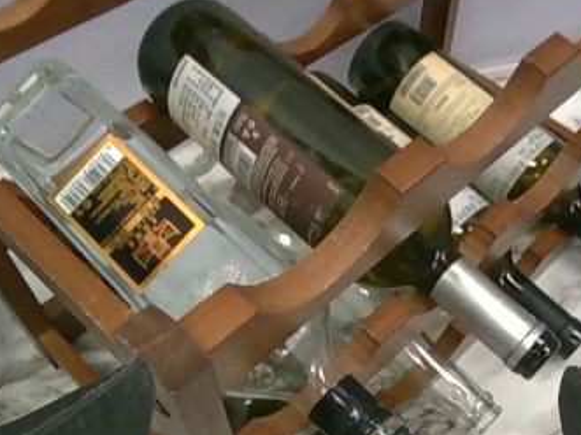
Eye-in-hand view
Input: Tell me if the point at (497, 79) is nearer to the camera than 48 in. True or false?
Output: true
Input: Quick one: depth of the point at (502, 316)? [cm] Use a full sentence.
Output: Measured from the camera, the point at (502, 316) is 33.6 cm away.
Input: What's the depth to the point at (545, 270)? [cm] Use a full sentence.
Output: The depth of the point at (545, 270) is 53.6 cm.
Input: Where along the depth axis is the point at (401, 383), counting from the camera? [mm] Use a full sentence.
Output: The point at (401, 383) appears at a camera distance of 439 mm.
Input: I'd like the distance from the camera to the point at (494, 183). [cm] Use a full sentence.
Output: The point at (494, 183) is at a depth of 52.8 cm.
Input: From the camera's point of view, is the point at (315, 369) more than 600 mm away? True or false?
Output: false
